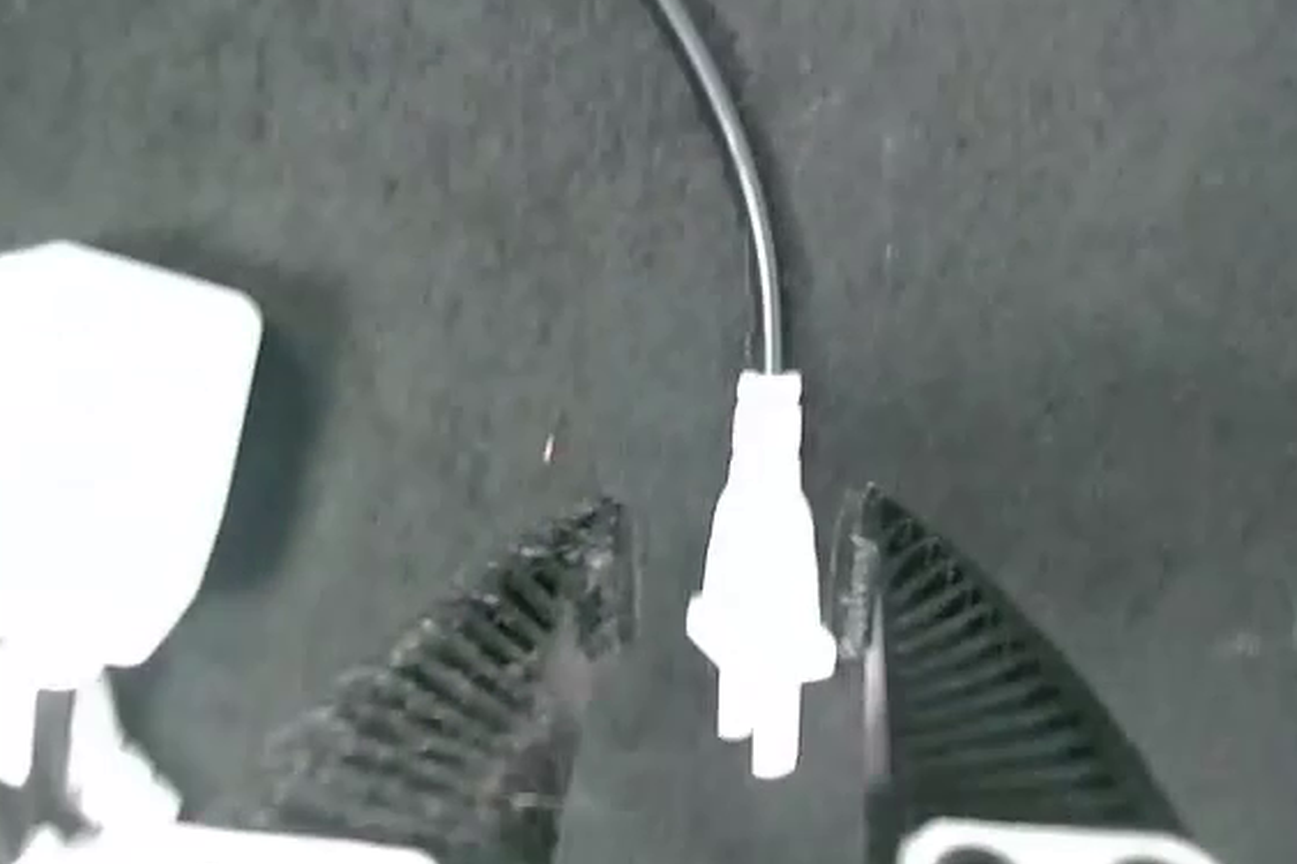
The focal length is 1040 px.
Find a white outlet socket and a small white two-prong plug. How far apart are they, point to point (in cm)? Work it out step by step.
White outlet socket: pixel (100, 452), depth ≈ 12.6 cm
Small white two-prong plug: pixel (765, 570), depth ≈ 13.6 cm
Gap in the image plane ≈ 8.2 cm
Depth gap = 13.6 - 12.6 = 1.0 cm
Straight-line distance = sqrt(gap in the image plane^2 + depth gap^2) = sqrt(8.2^2 + 1.0^2) = 8.3 cm
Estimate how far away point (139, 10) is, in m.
0.128
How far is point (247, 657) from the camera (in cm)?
15.4
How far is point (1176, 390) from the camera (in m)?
0.140
